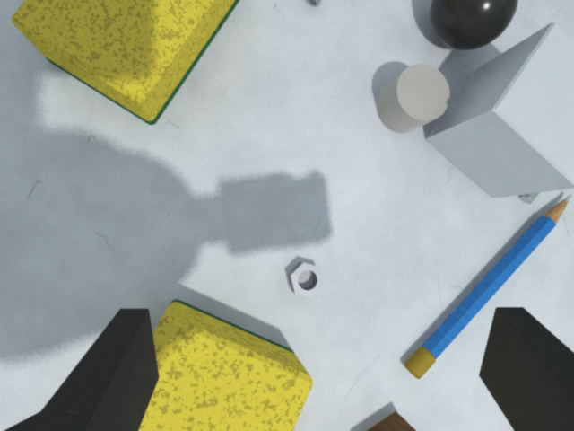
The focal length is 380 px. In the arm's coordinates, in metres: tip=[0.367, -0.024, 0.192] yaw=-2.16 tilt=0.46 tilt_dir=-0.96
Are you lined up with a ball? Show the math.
Ball: pixel (470, 21)
Where the gripper would land: (263, 285)
Offset right in the image: about 0.100 m
Offset up in the image: about 0.133 m
Image right, in the arm's axes = (cos(yaw), sin(yaw)) = (cos(-2.16), sin(-2.16)) = (-0.556, -0.831)
Image up, in the arm's axes = (-sin(yaw), cos(yaw)) = (0.831, -0.556)
Move = offset right * image right + offset up * image up = 0.100 * (-0.556, -0.831) + 0.133 * (0.831, -0.556) = (0.055, -0.157) m
Target = tip + move = (0.367, -0.024) + (0.055, -0.157) = (0.422, -0.181) m
Distance to move = sqrt(0.055^2 + (-0.157)^2) = 0.166 m
Lined up (within 0.02 m)? 0.166 >= 0.02, so no
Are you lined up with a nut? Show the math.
Nut: pixel (315, 284)
Where the gripper would land: (263, 285)
Offset right in the image: about 0.026 m
Offset up in the image: about 0.001 m
Image right, in the arm's axes = (cos(yaw), sin(yaw)) = (cos(-2.16), sin(-2.16)) = (-0.556, -0.831)
Image up, in the arm's axes = (-sin(yaw), cos(yaw)) = (0.831, -0.556)
Move = offset right * image right + offset up * image up = 0.026 * (-0.556, -0.831) + 0.001 * (0.831, -0.556) = (-0.014, -0.022) m
Target = tip + move = (0.367, -0.024) + (-0.014, -0.022) = (0.353, -0.046) m
Distance to move = sqrt((-0.014)^2 + (-0.022)^2) = 0.026 m
Lined up (within 0.02 m)? 0.026 >= 0.02, so no
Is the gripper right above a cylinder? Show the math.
Cylinder: pixel (413, 99)
Where the gripper would land: (263, 285)
Offset right in the image: about 0.074 m
Offset up in the image: about 0.095 m
Image right, in the arm's axes = (cos(yaw), sin(yaw)) = (cos(-2.16), sin(-2.16)) = (-0.556, -0.831)
Image up, in the arm's axes = (-sin(yaw), cos(yaw)) = (0.831, -0.556)
Move = offset right * image right + offset up * image up = 0.074 * (-0.556, -0.831) + 0.095 * (0.831, -0.556) = (0.038, -0.114) m
Target = tip + move = (0.367, -0.024) + (0.038, -0.114) = (0.405, -0.138) m
Distance to move = sqrt(0.038^2 + (-0.114)^2) = 0.120 m
Lined up (within 0.02 m)? 0.120 >= 0.02, so no
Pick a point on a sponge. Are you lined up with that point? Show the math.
Sponge: pixel (125, 44)
Where the gripper would land: (263, 285)
Offset right in the image: about -0.062 m
Offset up in the image: about 0.104 m
Image right, in the arm's axes = (cos(yaw), sin(yaw)) = (cos(-2.16), sin(-2.16)) = (-0.556, -0.831)
Image up, in the arm's axes = (-sin(yaw), cos(yaw)) = (0.831, -0.556)
Move = offset right * image right + offset up * image up = -0.062 * (-0.556, -0.831) + 0.104 * (0.831, -0.556) = (0.121, -0.006) m
Target = tip + move = (0.367, -0.024) + (0.121, -0.006) = (0.488, -0.030) m
Distance to move = sqrt(0.121^2 + (-0.006)^2) = 0.121 m
Lined up (within 0.02 m)? 0.121 >= 0.02, so no
